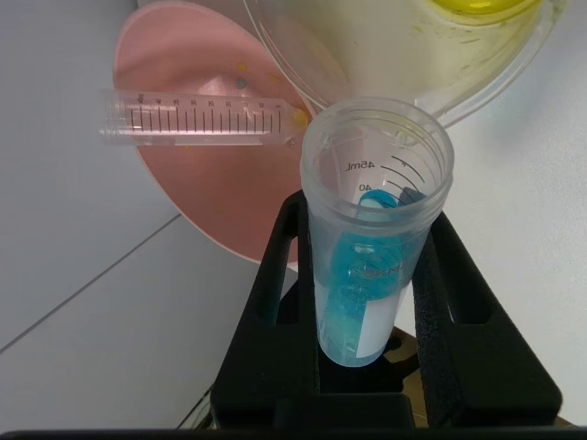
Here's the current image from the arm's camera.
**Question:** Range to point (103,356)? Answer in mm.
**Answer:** Around 417 mm.

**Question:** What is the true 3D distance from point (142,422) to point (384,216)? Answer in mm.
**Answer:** Around 562 mm.

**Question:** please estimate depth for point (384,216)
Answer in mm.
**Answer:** Around 88 mm.

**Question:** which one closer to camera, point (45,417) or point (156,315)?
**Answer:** Point (45,417).

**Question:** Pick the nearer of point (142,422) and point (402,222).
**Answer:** Point (402,222).

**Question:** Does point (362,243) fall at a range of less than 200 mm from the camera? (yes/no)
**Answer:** Yes.

